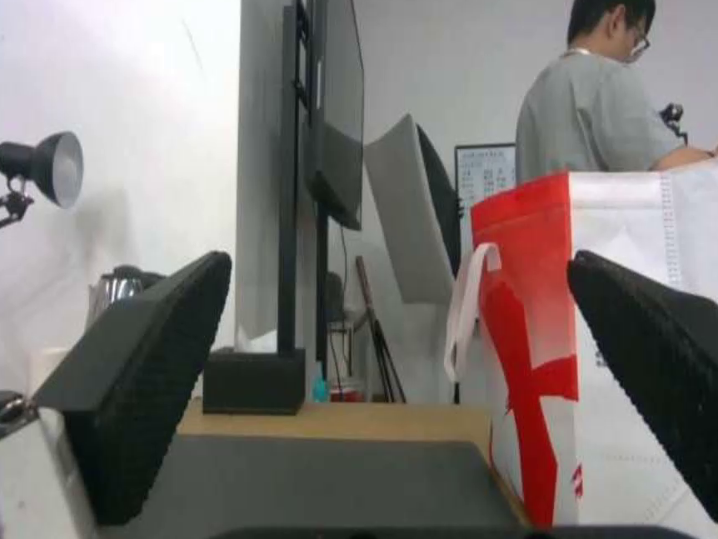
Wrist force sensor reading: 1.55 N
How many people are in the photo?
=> There is one person in the photo.
Who is nearer to the camera, the spot at pixel column 595, row 229 or the spot at pixel column 424, row 60?
=> The spot at pixel column 595, row 229.
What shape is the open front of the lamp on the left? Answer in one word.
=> Round
I need to know which of the bag located at column 539, row 312 and the spot at pixel column 471, row 421 is farther from the camera.
=> The spot at pixel column 471, row 421.
please estimate depth for the spot at pixel column 451, row 199
No need to be exact.
=> Around 7 ft.
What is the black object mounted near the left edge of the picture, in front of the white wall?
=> It is a lamp.
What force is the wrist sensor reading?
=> The wrist force sensor reads 1.55 N.
